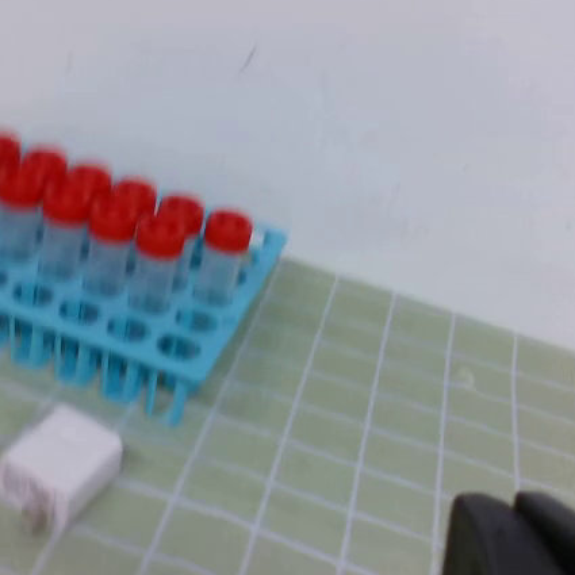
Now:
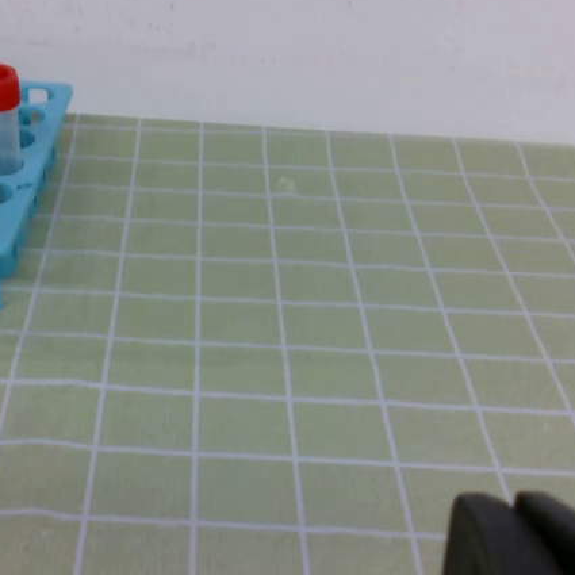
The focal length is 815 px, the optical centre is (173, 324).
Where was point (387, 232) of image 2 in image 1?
[558, 452]
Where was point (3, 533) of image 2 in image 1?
out of view
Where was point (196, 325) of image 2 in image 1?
[353, 494]
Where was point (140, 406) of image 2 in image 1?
[285, 560]
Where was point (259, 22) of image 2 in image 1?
[476, 219]
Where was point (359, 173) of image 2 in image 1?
[540, 384]
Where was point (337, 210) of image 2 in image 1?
[511, 416]
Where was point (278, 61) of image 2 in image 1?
[484, 258]
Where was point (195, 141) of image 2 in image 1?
[385, 310]
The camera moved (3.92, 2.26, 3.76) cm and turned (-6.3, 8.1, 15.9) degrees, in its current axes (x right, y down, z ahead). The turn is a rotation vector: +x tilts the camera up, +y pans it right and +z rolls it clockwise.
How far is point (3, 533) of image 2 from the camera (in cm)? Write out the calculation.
Match in image 1: out of view, so can't triangulate
Depth: about 35.0 cm
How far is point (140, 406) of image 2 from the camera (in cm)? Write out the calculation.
Match in image 1: (285, 560)
Lens distortion: small
Corrected for the turn = (285, 560) rotated by (6.3, -8.1, -15.9) degrees = (215, 442)
Parallax in x = 215 - 140 = 75 px
Pixels from centre = 215 - 173 = 42 px
Depth = (focal length * move right - pixels from centre * move ahead) / parallax = (815 * 3.92 - 42 * 3.76) / 75 = (3194.8 - 157.92) / 75 = 3036.88 / 75 = 40.5 cm
